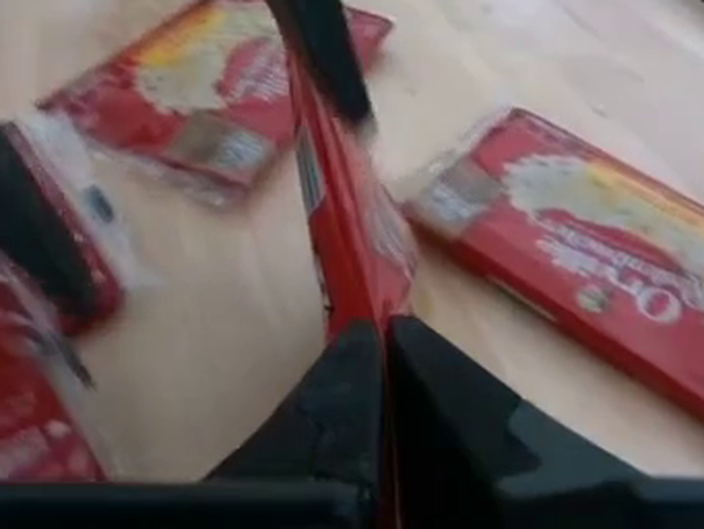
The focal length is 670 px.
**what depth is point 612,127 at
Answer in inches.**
approximately 13.4in

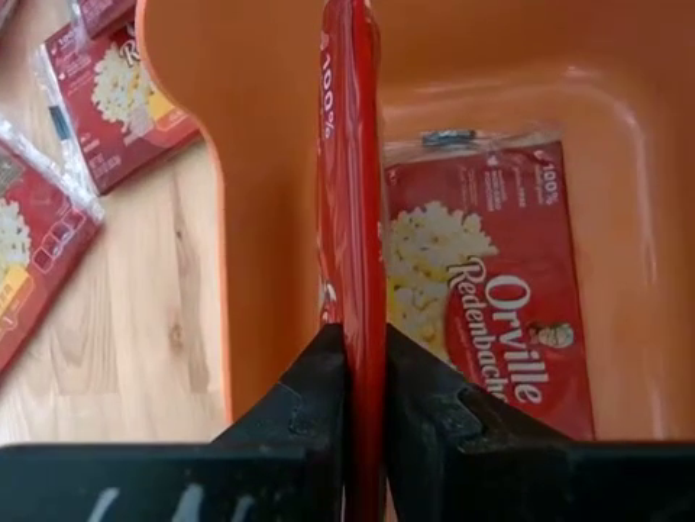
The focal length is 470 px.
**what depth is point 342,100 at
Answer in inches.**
approximately 3.5in

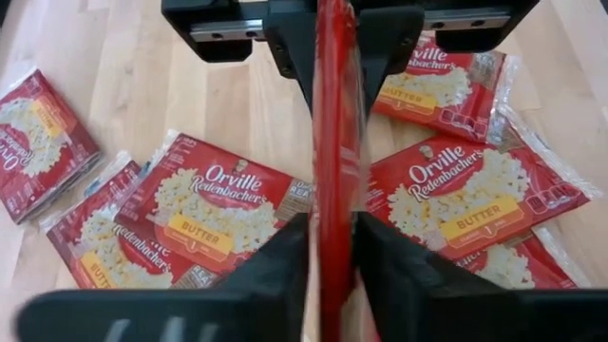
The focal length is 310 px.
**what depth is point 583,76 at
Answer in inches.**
approximately 11.2in

